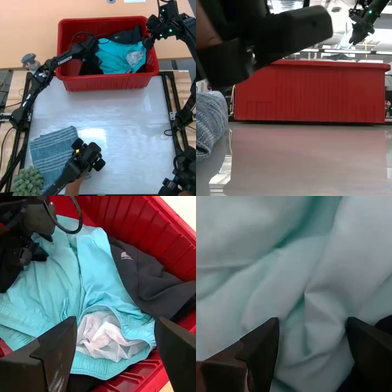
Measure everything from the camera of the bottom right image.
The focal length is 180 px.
Required end-effector translation to the turquoise garment near (300, 267), in metres? Use signs: + is left and down and forward.
Answer: 0.007, -0.034, 0.017
